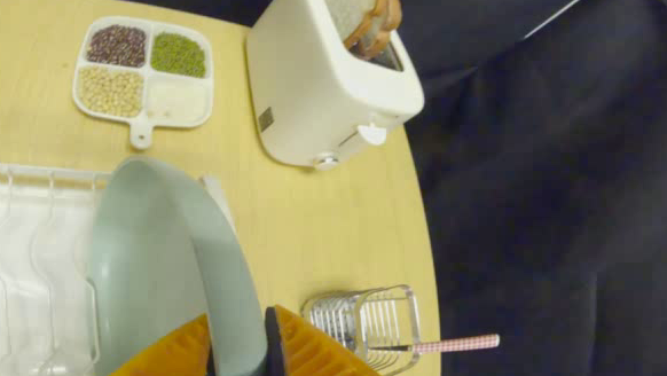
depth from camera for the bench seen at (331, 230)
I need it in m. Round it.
0.49 meters
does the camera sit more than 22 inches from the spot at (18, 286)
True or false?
false
